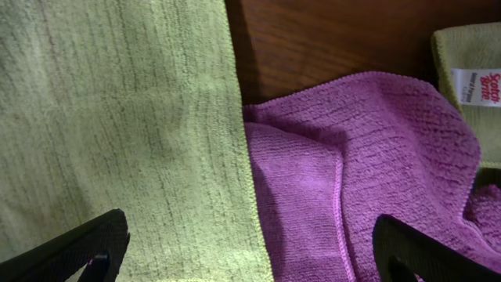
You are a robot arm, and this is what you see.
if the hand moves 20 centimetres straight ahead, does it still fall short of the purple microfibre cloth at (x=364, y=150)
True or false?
False
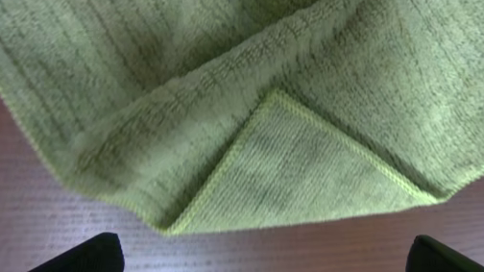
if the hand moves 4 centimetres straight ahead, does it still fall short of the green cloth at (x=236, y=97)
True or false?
True
